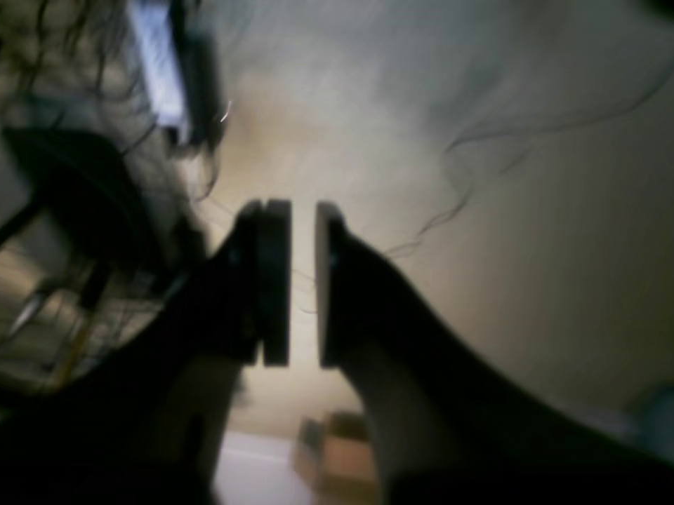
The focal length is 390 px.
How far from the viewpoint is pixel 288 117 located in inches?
8.66

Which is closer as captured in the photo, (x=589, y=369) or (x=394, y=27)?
(x=394, y=27)

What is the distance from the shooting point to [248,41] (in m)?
0.193

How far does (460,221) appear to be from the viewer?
259 millimetres

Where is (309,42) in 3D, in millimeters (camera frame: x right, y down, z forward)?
(-15, -106, 193)

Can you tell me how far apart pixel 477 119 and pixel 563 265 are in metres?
0.127

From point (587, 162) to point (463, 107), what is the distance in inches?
3.09

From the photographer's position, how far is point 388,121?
0.219 metres

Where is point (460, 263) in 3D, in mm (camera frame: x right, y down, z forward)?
(86, 8, 282)

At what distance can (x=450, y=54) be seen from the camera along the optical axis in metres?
0.195

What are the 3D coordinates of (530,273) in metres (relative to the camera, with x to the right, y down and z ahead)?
(0.133, 0.015, 0.284)

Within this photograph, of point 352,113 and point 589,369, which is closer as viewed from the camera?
point 352,113

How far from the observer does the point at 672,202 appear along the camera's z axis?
24.1 cm

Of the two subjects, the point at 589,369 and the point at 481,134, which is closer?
the point at 481,134

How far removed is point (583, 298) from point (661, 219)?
73 millimetres

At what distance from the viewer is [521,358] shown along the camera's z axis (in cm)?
34.6

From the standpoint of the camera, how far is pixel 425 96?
0.209 m

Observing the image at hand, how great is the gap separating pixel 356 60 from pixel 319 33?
23 mm

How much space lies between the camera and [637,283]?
0.284 metres

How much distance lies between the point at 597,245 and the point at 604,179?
51mm

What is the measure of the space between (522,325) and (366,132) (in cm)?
20.4
